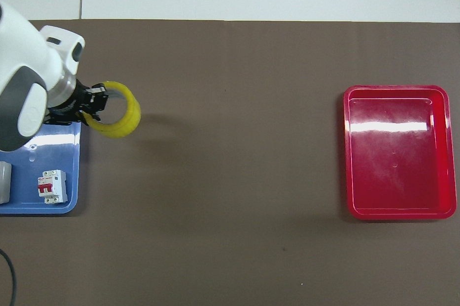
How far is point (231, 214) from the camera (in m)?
0.84
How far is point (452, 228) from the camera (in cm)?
84.2
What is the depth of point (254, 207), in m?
0.84
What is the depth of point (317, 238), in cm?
84.1
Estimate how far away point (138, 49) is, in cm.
88.9
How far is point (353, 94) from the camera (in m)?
0.85
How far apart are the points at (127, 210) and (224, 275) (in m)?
0.29
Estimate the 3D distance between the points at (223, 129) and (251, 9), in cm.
33.8
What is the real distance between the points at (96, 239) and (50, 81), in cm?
47.2
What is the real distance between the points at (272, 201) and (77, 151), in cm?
49.6
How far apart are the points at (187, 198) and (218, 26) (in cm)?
45.9
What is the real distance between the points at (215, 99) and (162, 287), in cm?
48.8
